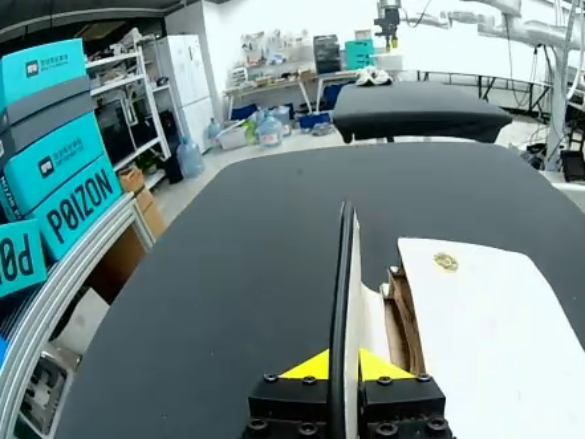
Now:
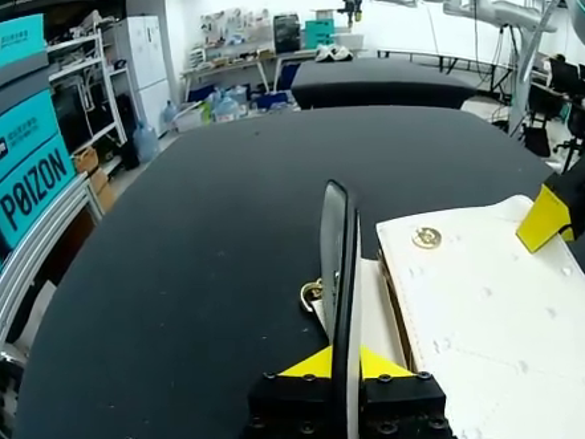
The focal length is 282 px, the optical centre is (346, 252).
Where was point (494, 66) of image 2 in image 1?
[531, 85]
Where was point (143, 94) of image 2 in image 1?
[187, 111]
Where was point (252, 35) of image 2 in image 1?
[293, 55]
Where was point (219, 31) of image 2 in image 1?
[260, 50]
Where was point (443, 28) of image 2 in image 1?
[479, 48]
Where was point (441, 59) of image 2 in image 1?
[479, 78]
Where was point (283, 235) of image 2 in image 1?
[320, 282]
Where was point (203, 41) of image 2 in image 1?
[245, 60]
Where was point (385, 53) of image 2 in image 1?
[424, 74]
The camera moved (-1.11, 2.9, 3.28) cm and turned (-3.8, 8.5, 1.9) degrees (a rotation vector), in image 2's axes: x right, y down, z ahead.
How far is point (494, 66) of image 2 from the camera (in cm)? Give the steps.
Match in image 1: (531, 85)
Lens distortion: too large to triangulate
Estimated depth ≈ 346.0 cm
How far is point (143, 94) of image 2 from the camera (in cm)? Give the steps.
Match in image 1: (187, 111)
Lens distortion: too large to triangulate
Estimated depth ≈ 240.3 cm
